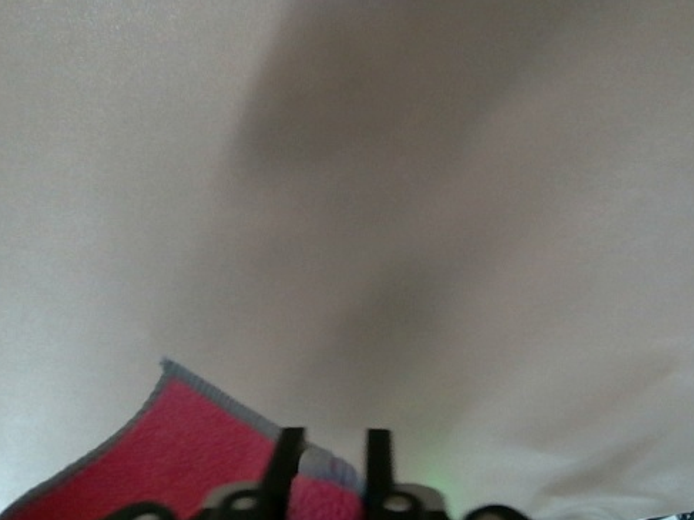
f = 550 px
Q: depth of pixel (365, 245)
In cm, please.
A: 33.1 centimeters.
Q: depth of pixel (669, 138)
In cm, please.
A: 28.0 centimeters.
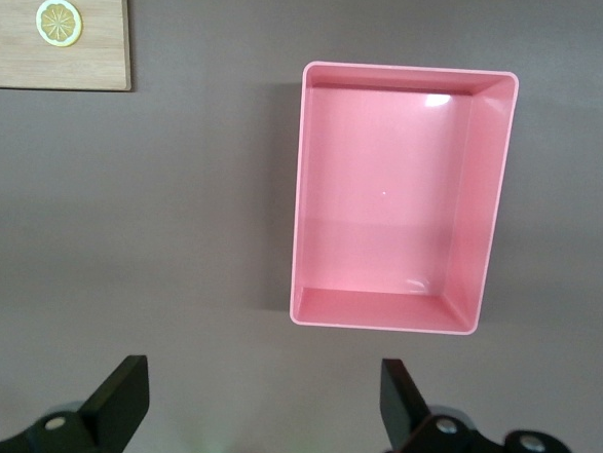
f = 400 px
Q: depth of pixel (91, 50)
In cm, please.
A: 52.3 centimeters.
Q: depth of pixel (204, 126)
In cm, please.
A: 55.4 centimeters.
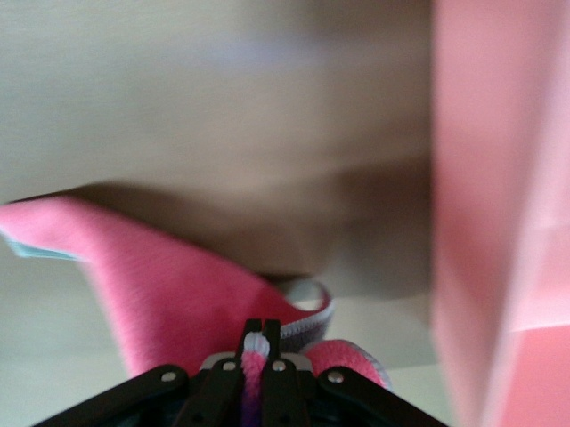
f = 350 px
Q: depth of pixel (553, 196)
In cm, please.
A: 19.5 centimeters.
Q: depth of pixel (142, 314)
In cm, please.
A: 15.3 centimeters.
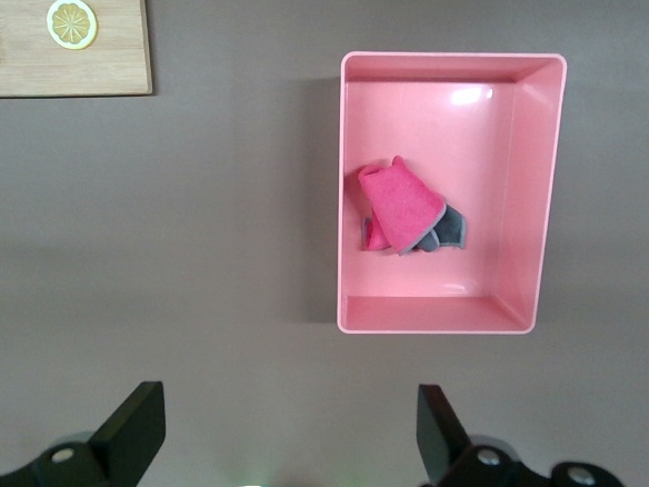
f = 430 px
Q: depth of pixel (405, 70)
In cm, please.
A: 51.8 centimeters.
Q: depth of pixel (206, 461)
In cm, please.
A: 68.2 centimeters.
